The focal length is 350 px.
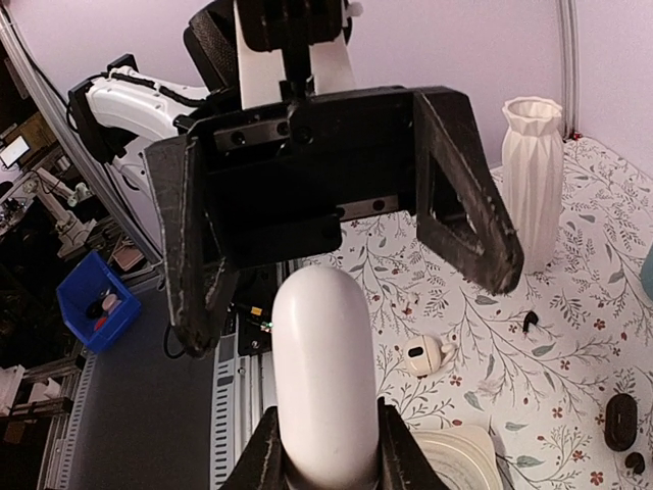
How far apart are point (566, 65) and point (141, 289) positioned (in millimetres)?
1104

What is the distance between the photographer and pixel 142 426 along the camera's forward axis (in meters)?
0.461

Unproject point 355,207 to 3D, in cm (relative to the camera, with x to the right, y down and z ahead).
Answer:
(1.2, -1.6, 15.6)

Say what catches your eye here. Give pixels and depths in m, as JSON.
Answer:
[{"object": "earbud", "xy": [423, 355], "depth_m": 0.397}, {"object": "case", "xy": [316, 368], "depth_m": 0.070}, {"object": "white ribbed vase", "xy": [533, 163], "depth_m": 0.334}]

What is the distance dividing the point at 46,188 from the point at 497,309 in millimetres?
1088

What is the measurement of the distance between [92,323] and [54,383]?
0.182 metres

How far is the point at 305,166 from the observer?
14.1 centimetres

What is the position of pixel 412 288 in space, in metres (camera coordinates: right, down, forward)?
(0.127, 0.068, 0.508)

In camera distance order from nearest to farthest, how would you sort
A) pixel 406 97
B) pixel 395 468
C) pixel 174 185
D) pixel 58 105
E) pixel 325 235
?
pixel 395 468 < pixel 174 185 < pixel 406 97 < pixel 325 235 < pixel 58 105

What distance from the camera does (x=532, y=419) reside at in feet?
1.017

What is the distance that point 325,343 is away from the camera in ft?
0.236

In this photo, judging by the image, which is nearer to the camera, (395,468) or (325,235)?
(395,468)

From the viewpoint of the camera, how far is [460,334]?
0.425m

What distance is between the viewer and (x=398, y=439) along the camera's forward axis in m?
0.073

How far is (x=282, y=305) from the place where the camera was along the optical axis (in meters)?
0.078

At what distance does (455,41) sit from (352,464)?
0.679m

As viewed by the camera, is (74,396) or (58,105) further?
(74,396)

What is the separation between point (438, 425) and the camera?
1.144ft
